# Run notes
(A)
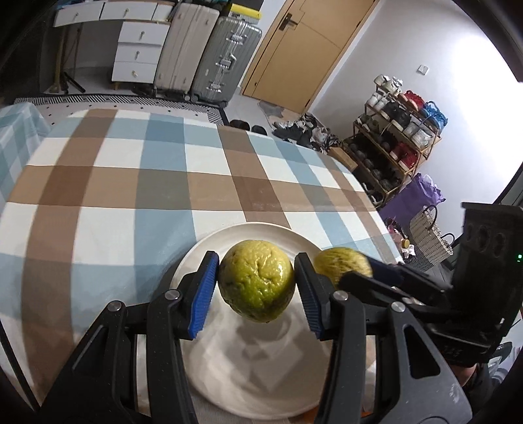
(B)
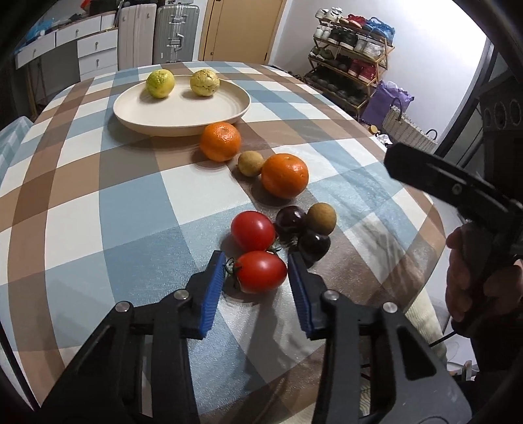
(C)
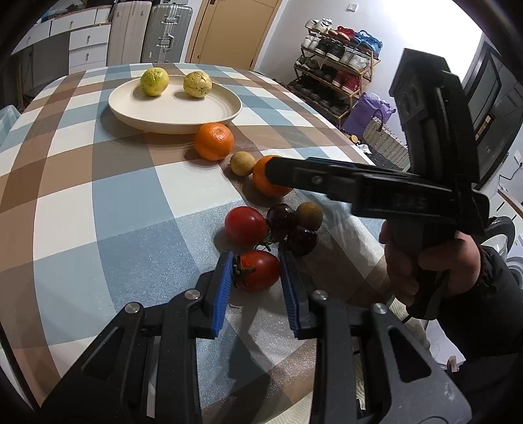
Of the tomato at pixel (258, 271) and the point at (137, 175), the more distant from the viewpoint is the point at (137, 175).
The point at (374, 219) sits 242 millimetres from the camera.
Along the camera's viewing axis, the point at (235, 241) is 140 millimetres out.
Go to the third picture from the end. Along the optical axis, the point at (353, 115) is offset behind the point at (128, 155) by 1579 millimetres.
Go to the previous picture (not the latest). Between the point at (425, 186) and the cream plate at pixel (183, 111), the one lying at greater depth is the cream plate at pixel (183, 111).
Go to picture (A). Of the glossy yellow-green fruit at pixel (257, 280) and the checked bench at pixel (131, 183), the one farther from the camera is the checked bench.
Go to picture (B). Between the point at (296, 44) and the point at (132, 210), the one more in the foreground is the point at (132, 210).
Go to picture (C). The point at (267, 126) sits 307 millimetres from the camera.
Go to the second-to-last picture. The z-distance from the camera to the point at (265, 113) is 296 millimetres.
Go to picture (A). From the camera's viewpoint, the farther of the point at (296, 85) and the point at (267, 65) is the point at (296, 85).
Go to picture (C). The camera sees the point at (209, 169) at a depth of 196 millimetres.
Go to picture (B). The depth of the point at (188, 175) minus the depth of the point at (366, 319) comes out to 116 millimetres.
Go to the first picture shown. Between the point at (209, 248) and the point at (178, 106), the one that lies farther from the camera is the point at (178, 106).
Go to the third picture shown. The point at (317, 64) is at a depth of 1427 millimetres.
